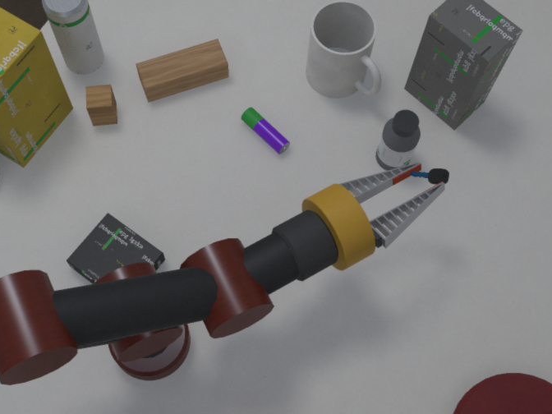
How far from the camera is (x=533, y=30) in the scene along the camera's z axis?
109.7 cm

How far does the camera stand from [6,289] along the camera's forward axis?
0.66 meters

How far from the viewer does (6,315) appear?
65.5cm

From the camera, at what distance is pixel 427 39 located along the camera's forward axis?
94.1cm

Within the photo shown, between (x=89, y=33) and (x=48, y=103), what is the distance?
102 millimetres

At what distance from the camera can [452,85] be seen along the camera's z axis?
96.8 cm

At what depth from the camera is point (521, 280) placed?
0.96 meters

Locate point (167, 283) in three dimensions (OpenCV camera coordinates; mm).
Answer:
(-101, 72, 737)

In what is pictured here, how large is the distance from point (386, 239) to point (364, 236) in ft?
0.08

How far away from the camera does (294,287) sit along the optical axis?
37.26 inches

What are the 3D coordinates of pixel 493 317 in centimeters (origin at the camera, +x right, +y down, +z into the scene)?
(25.5, 13.0, 94.0)

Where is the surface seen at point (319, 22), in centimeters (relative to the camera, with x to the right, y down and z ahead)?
(5.6, -23.3, 100.3)

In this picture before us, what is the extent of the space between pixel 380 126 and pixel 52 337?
541 mm

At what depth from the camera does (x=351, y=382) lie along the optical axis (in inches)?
35.65

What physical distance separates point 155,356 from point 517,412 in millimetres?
403

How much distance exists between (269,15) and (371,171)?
0.27 metres

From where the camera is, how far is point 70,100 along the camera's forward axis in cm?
101.2
